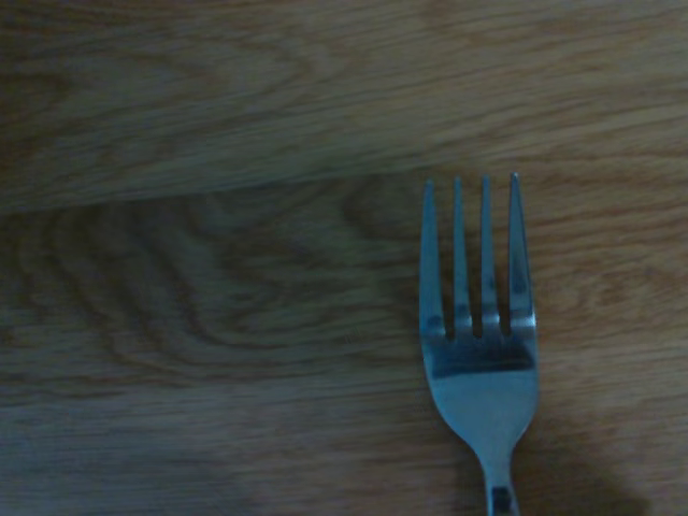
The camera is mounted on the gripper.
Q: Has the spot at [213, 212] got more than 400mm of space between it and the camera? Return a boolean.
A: False
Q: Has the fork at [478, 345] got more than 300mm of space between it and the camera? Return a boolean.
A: False
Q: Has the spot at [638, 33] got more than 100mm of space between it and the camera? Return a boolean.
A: True
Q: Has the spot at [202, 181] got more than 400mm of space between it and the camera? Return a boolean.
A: False
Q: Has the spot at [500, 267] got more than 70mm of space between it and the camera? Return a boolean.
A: True
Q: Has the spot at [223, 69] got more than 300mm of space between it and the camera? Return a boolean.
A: False
